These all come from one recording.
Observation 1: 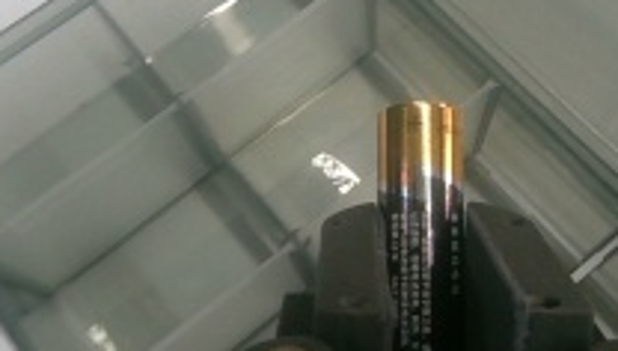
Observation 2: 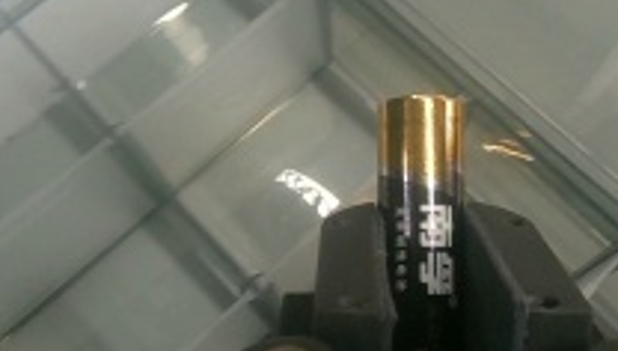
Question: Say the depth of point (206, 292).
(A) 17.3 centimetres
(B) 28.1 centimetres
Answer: (A) 17.3 centimetres

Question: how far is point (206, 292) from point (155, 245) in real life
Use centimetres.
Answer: 2.0 centimetres

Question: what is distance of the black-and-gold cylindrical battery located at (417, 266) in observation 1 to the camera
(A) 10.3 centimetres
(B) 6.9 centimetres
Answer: (A) 10.3 centimetres

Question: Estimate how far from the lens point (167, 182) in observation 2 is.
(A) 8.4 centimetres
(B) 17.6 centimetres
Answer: (B) 17.6 centimetres

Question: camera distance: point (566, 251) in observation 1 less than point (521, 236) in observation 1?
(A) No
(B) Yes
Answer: (A) No

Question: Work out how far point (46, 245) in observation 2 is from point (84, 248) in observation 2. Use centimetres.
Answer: 1.4 centimetres

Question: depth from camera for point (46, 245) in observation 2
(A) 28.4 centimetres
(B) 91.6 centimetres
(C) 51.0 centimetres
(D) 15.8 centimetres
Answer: (D) 15.8 centimetres

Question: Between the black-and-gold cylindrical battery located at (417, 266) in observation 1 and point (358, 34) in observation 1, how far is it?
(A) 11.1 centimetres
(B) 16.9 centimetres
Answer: (A) 11.1 centimetres

